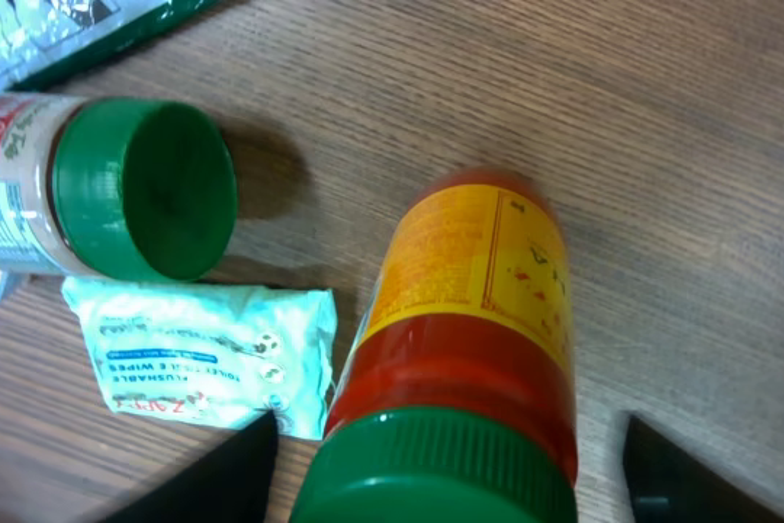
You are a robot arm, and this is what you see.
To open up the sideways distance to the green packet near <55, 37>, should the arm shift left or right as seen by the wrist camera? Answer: Right
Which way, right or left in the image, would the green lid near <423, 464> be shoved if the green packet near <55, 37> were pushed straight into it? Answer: Right
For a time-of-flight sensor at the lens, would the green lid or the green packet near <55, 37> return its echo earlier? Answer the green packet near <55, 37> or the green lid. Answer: The green lid
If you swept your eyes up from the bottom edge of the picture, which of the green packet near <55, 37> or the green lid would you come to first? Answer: The green lid
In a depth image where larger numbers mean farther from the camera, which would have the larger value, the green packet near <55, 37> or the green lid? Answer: The green packet
